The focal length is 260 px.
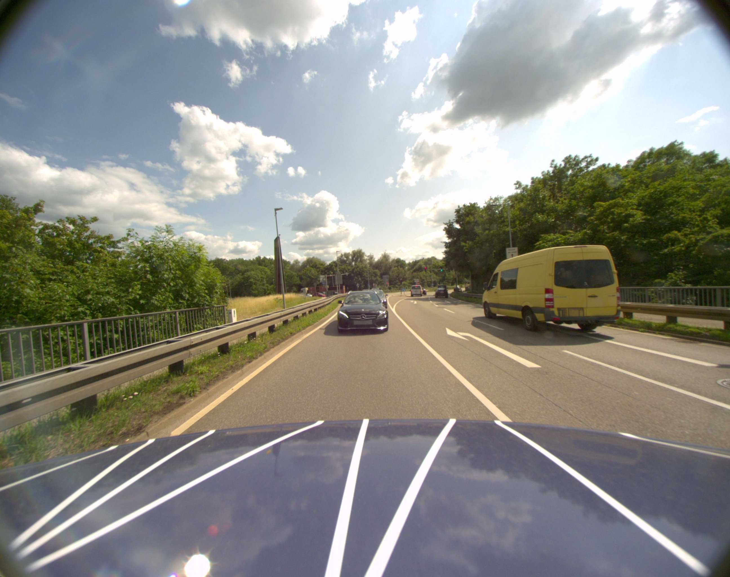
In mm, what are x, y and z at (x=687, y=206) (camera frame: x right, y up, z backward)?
(21040, 5519, -16774)

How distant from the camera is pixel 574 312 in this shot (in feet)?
21.9

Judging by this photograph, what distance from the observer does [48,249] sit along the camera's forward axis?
9.53 m

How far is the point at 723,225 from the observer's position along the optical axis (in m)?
13.0

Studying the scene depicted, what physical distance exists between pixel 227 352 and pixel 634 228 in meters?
20.6

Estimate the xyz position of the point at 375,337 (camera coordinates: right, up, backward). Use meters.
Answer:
(0.30, -1.59, -8.86)

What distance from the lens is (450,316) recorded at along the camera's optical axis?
47.8 feet

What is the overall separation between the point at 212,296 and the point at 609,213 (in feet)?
69.6

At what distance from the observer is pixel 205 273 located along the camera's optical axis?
9.46 m

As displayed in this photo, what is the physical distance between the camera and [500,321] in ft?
35.9

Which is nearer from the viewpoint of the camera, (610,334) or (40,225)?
(610,334)

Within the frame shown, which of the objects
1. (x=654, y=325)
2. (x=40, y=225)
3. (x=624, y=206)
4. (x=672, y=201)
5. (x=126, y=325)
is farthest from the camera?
(x=672, y=201)

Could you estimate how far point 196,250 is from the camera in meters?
8.88

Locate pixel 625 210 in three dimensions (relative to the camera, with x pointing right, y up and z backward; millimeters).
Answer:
(14691, 4604, -14561)

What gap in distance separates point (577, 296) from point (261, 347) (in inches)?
329

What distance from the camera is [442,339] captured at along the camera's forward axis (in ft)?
27.7

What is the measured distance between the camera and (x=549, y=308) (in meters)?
7.34

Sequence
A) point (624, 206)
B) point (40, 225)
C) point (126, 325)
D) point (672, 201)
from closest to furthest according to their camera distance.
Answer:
1. point (126, 325)
2. point (40, 225)
3. point (624, 206)
4. point (672, 201)

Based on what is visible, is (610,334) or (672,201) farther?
(672,201)

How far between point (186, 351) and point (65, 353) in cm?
425

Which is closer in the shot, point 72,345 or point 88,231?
point 72,345

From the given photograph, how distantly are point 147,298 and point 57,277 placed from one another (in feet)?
9.92

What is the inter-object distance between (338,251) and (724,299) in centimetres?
4174
